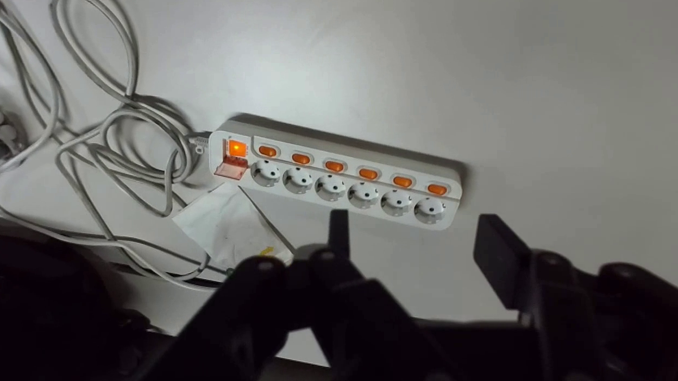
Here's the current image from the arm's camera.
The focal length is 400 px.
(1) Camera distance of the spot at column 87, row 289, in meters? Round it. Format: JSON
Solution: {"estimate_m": 0.70}
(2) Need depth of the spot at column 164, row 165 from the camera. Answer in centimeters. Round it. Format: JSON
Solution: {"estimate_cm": 58}
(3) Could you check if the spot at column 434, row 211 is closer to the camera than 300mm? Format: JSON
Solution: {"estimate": false}
